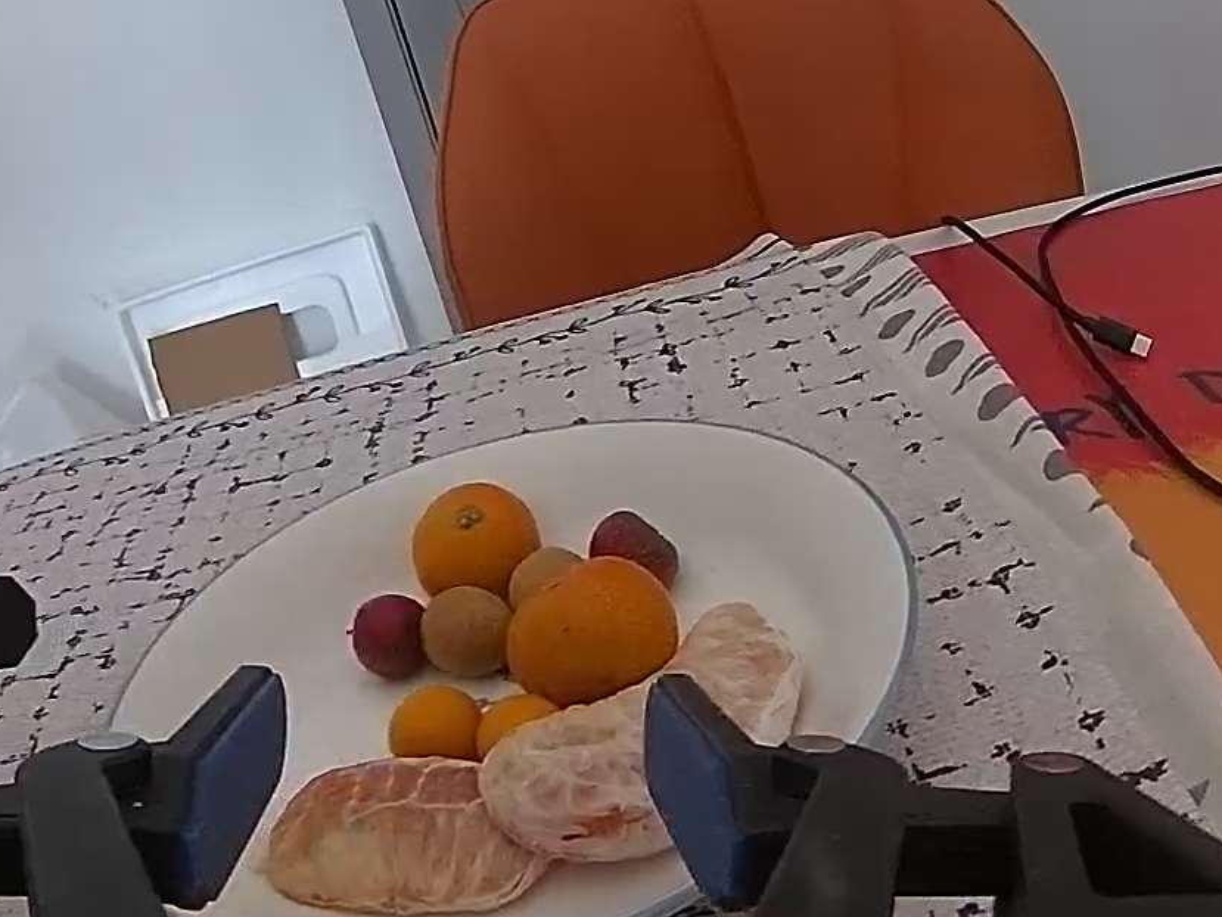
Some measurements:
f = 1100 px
Can I get the width of the orange at pixel [472, 537]?
=> about 0.04 m
Find the distance between the orange at pixel [472, 537] and the camera.
=> about 0.31 m
